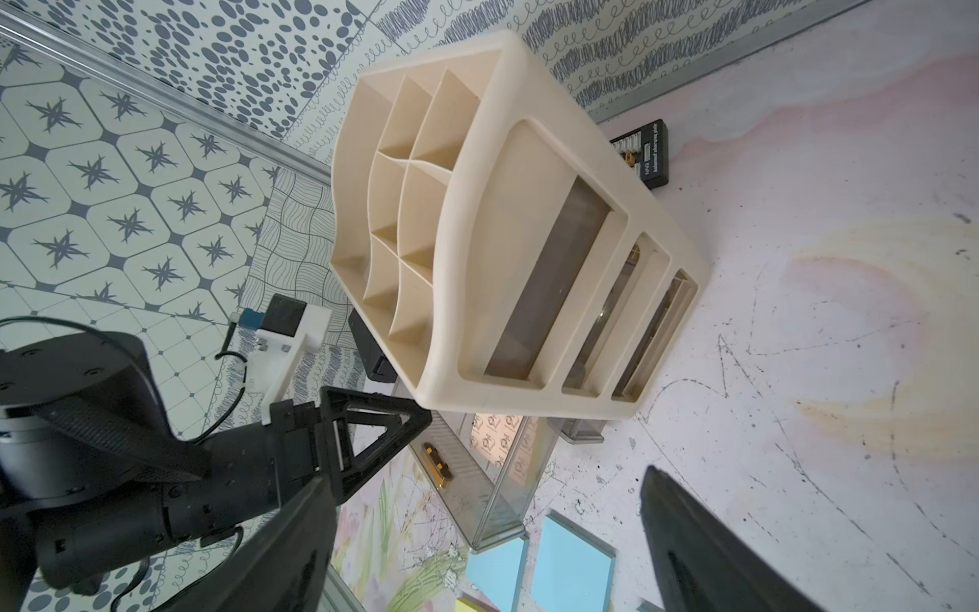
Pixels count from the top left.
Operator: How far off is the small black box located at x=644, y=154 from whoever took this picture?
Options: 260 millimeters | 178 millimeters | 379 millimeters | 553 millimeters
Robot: 379 millimeters
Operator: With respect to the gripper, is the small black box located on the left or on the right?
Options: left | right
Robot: right
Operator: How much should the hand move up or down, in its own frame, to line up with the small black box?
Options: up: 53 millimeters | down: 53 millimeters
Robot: up: 53 millimeters
